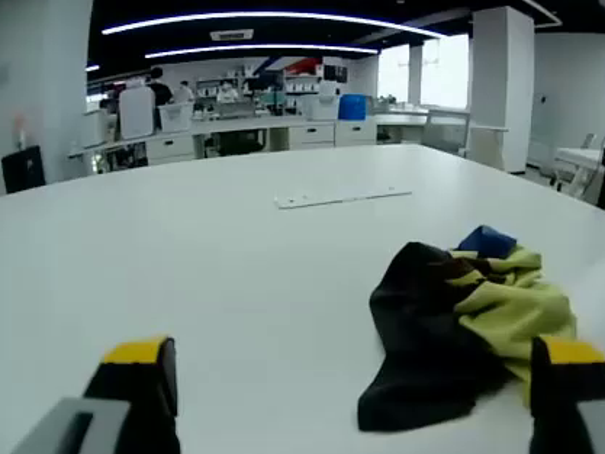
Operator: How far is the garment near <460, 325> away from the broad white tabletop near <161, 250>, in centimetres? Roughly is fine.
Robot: Around 41 cm.
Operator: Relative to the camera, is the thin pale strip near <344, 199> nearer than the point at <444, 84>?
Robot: yes
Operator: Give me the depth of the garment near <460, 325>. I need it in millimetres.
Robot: I'd estimate 222 mm.
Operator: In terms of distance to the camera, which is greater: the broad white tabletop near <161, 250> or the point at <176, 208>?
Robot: The point at <176, 208> is the more distant one.
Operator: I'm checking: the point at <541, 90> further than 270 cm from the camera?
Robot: yes
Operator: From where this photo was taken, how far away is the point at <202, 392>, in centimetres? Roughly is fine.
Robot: Roughly 21 cm from the viewpoint.
